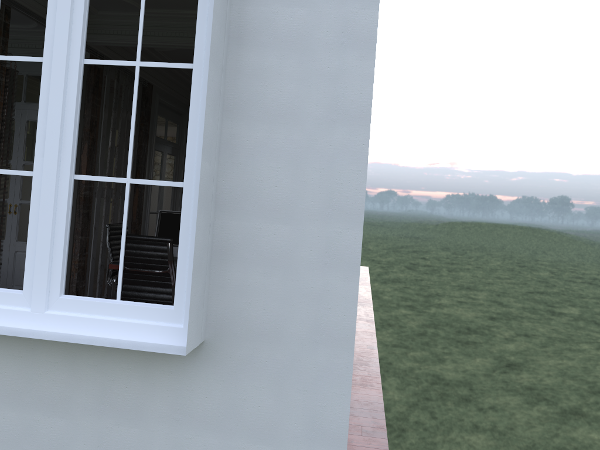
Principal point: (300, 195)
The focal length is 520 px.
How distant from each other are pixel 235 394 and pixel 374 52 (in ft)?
5.60

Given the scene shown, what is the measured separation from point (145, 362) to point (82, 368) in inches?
12.7

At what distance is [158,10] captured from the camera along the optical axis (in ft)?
15.1

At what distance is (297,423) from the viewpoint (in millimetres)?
2377

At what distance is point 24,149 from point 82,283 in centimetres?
164

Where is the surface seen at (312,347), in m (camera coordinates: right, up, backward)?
(0.06, -0.69, -2.38)

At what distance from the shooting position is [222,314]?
2.43 meters

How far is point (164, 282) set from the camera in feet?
13.8

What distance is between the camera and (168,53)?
602 centimetres

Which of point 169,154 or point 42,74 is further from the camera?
point 169,154

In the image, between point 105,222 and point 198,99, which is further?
point 105,222

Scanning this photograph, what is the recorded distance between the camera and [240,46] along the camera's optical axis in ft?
8.07

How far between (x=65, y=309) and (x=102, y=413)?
547 mm

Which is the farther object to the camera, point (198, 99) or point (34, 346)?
point (34, 346)

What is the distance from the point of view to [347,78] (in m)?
2.40

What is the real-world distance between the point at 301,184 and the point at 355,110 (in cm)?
42

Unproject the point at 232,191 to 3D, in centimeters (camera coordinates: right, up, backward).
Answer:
(-32, 2, -244)

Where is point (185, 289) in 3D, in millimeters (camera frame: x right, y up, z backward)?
(-515, -419, -2333)

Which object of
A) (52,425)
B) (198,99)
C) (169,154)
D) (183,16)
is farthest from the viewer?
(169,154)

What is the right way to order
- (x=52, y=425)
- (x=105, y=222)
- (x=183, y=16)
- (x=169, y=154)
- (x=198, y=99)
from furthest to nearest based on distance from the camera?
(x=169, y=154) > (x=105, y=222) > (x=183, y=16) > (x=52, y=425) > (x=198, y=99)

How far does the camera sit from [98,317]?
2.37 metres

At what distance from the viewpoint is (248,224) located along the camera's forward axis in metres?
2.43

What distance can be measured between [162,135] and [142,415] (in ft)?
17.7
